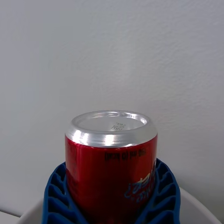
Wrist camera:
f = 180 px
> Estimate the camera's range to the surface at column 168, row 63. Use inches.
6.7 in
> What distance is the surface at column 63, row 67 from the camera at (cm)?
20.8 cm
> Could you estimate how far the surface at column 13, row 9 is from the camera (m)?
0.200 m
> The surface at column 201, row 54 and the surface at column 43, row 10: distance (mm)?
166 mm
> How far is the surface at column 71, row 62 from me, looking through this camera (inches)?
8.0 in
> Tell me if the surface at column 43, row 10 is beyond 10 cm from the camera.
yes
